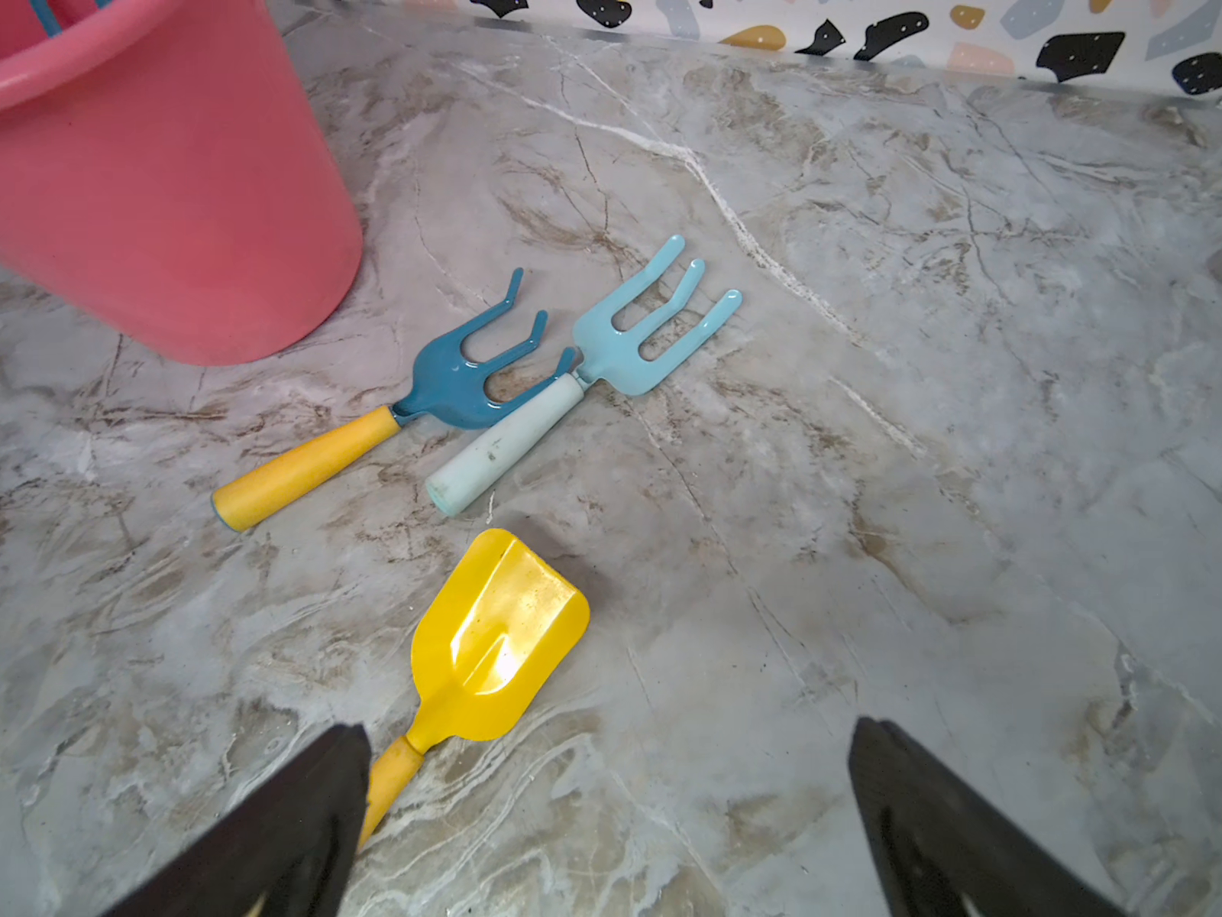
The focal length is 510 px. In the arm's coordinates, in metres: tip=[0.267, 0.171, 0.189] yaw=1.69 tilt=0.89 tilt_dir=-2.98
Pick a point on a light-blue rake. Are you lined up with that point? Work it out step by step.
Light-blue rake: pixel (630, 350)
Spot straight below the gripper: (633, 720)
Error right in the image ≈ 0.000 m
Error up in the image ≈ 0.196 m
Image right, in the arm's axes = (cos(yaw), sin(yaw)) = (cos(1.69), sin(1.69)) = (-0.119, 0.993)
Image up, in the arm's axes = (-sin(yaw), cos(yaw)) = (-0.993, -0.119)
Move = error right * image right + error up * image up = 0.000 * (-0.119, 0.993) + 0.196 * (-0.993, -0.119) = (-0.195, -0.023) m
New position = tip + move = (0.267, 0.171) + (-0.195, -0.023) = (0.072, 0.148) m
Length of the move = sqrt((-0.195)^2 + (-0.023)^2) = 0.196 m
Lined up (within 0.02 m)? 0.196 >= 0.02, so no
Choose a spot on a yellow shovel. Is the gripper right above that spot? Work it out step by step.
Yellow shovel: pixel (496, 635)
Spot straight below the gripper: (633, 720)
Error right in the image ≈ -0.069 m
Error up in the image ≈ 0.036 m
Image right, in the arm's axes = (cos(yaw), sin(yaw)) = (cos(1.69), sin(1.69)) = (-0.119, 0.993)
Image up, in the arm's axes = (-sin(yaw), cos(yaw)) = (-0.993, -0.119)
Move = error right * image right + error up * image up = -0.069 * (-0.119, 0.993) + 0.036 * (-0.993, -0.119) = (-0.028, -0.073) m
New position = tip + move = (0.267, 0.171) + (-0.028, -0.073) = (0.239, 0.098) m
Length of the move = sqrt((-0.028)^2 + (-0.073)^2) = 0.078 m
Lined up (within 0.02 m)? 0.078 >= 0.02, so no
